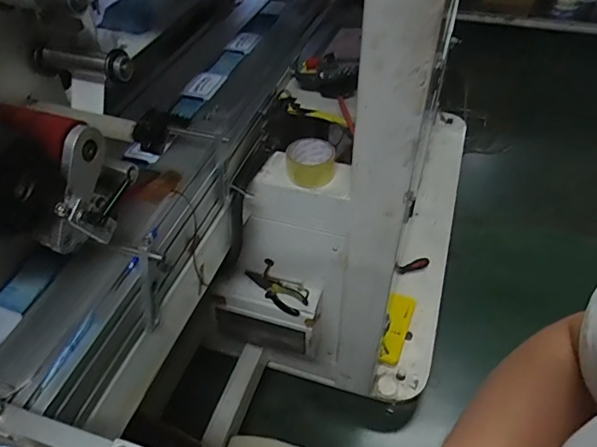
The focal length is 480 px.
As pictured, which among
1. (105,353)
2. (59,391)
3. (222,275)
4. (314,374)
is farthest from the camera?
(314,374)

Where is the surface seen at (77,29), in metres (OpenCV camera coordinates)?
(-0.257, -0.227, 0.557)

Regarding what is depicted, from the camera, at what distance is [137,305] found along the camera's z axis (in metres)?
0.609

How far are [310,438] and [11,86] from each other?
1.160 meters

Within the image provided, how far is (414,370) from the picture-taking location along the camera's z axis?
1.334 metres

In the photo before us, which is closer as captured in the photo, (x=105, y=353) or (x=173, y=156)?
(x=105, y=353)

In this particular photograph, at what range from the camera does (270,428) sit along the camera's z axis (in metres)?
1.358

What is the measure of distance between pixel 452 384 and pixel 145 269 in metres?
1.075

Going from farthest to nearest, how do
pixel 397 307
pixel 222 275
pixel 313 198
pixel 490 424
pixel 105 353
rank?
pixel 397 307
pixel 222 275
pixel 313 198
pixel 105 353
pixel 490 424

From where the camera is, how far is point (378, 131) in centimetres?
70.3

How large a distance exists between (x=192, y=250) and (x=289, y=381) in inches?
30.27

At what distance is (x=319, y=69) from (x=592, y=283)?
1278 mm

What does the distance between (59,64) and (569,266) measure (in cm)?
163.4

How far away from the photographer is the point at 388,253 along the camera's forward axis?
88.7 cm

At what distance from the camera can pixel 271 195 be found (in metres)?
0.869

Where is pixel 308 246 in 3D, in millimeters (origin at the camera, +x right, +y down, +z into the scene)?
(19, 46, 945)

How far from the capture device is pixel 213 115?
831 mm

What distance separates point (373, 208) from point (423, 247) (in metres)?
0.838

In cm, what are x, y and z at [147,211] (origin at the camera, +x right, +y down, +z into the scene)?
(-20.8, -1.7, 65.7)

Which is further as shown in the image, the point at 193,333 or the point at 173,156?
the point at 193,333

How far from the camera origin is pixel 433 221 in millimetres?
1670

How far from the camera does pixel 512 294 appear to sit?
1626mm

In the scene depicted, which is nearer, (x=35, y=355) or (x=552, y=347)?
(x=552, y=347)
